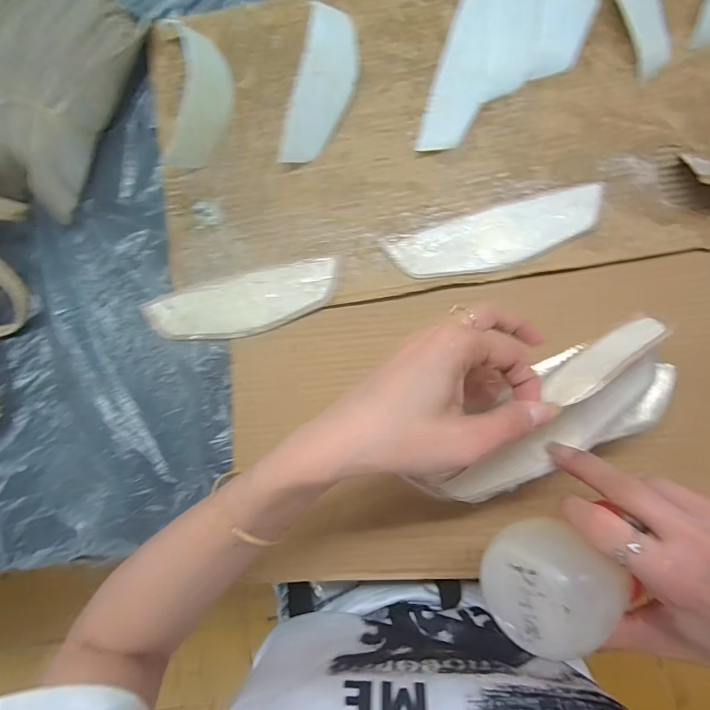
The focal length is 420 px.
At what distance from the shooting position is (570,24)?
0.34m

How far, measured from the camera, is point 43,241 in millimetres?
391

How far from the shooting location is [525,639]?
213 millimetres

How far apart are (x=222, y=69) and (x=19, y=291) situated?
0.26 meters

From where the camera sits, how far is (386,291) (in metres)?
0.35

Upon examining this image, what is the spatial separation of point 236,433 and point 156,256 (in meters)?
0.18

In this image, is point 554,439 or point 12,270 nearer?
point 554,439

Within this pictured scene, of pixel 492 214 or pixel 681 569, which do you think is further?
pixel 492 214

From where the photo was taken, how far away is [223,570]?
9.68 inches

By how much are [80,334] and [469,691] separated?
39.2 centimetres

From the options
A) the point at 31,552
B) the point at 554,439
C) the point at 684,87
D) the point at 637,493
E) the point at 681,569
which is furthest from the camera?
the point at 31,552

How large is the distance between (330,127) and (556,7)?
205 mm

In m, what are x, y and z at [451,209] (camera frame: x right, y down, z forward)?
(0.082, -0.121, 0.351)

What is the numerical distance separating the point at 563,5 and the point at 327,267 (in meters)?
0.28

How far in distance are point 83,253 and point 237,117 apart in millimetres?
185

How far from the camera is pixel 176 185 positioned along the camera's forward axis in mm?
381

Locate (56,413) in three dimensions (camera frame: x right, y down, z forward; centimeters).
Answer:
(-26.5, 5.2, 38.7)

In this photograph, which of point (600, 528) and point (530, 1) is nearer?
point (600, 528)

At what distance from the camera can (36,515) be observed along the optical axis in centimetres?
37.7

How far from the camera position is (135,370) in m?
0.38

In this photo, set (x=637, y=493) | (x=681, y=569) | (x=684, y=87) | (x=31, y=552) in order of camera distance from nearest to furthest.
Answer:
(x=681, y=569)
(x=637, y=493)
(x=684, y=87)
(x=31, y=552)

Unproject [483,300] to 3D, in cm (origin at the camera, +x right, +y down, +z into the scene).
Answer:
(10.6, -4.4, 34.4)

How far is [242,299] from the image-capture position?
14.21 inches
